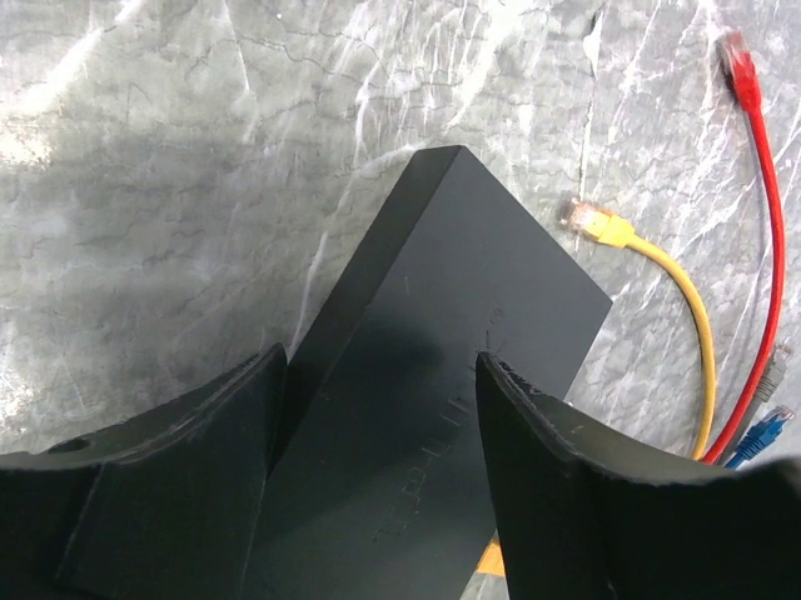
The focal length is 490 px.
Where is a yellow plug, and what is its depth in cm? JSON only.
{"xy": [588, 219], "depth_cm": 21.9}
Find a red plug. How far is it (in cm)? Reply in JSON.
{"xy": [735, 55], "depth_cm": 25.7}
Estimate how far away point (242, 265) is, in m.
0.143
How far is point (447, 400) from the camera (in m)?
0.156
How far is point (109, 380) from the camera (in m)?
0.130
